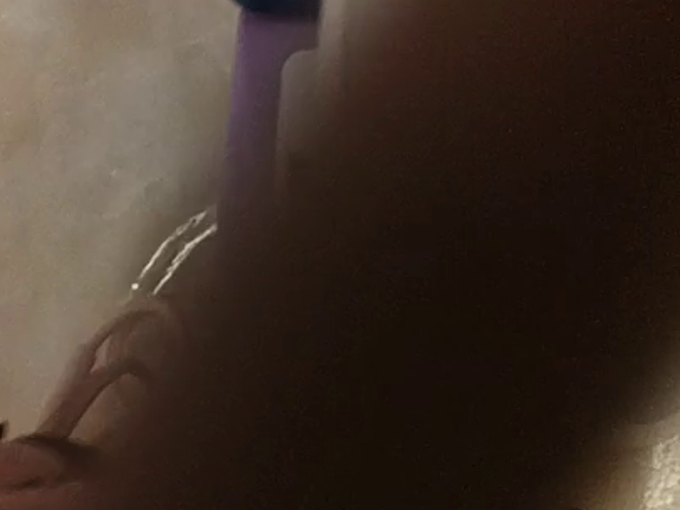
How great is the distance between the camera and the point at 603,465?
3.83 inches

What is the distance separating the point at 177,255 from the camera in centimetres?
11.0

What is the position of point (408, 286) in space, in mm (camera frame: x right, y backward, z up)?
(12, -101, -5)

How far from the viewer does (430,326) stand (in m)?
0.100

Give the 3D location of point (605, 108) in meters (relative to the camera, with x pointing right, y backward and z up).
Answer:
(0.049, -0.101, 0.027)

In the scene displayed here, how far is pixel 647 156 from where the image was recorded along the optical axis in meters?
0.101

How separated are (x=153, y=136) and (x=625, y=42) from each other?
0.095 m

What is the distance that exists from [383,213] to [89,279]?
0.196ft

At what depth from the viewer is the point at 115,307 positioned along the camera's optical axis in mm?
111

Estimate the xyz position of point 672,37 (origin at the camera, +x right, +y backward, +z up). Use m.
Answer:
(0.067, -0.101, 0.044)

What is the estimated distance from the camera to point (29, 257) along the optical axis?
0.376ft

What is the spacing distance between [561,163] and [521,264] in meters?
0.020

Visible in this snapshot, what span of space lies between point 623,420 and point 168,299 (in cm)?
8.8

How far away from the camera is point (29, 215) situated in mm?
115

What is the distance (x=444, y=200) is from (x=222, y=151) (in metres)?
0.043

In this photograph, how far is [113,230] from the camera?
112 millimetres

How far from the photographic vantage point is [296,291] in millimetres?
104
